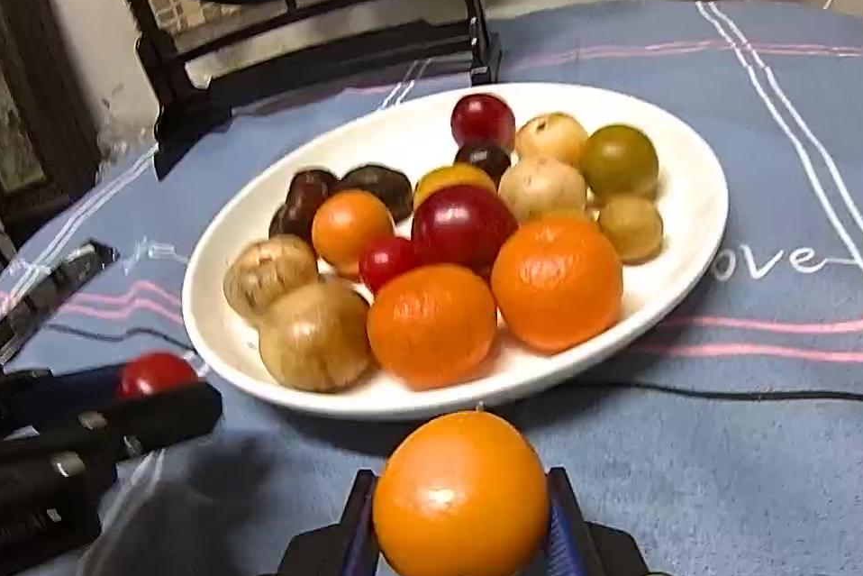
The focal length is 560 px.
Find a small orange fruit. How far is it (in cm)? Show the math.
Location: (434, 320)
Endpoints: (371, 345), (495, 307)
Size in the image = √((495 - 371)² + (345 - 307)²) = 130 px
Actual size ≈ 4.3 cm
Depth = focal length · actual size / size in the image = 560 · 4.3 / 130 = 18.5 cm
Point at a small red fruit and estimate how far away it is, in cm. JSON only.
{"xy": [389, 259], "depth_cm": 21.8}
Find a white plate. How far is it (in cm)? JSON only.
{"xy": [409, 137], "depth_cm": 33.2}
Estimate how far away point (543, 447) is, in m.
0.17
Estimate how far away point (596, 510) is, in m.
0.15
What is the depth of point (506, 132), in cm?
30.1
